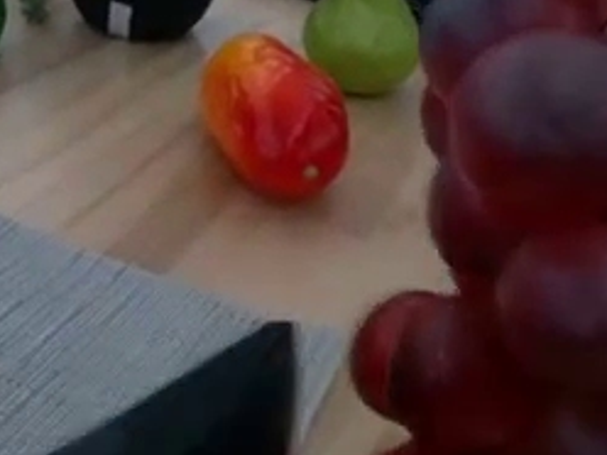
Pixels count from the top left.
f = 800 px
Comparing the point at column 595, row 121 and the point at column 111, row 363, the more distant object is the point at column 111, row 363.
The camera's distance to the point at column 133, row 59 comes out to 0.493 m.
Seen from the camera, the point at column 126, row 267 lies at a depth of 0.340 m.
